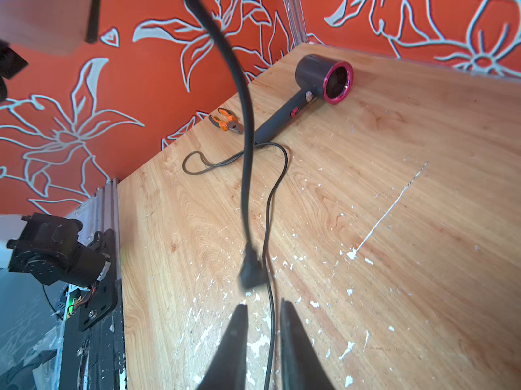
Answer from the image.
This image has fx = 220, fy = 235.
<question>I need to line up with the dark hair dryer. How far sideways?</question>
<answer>That's 4.5 inches right.</answer>
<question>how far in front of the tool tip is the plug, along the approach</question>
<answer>Around 6.8 inches forward.</answer>
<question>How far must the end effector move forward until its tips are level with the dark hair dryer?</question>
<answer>16.3 inches ahead.</answer>
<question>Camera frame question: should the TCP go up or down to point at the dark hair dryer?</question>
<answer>Move up in the image.</answer>
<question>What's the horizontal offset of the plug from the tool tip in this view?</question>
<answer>About 0.8 inches left.</answer>
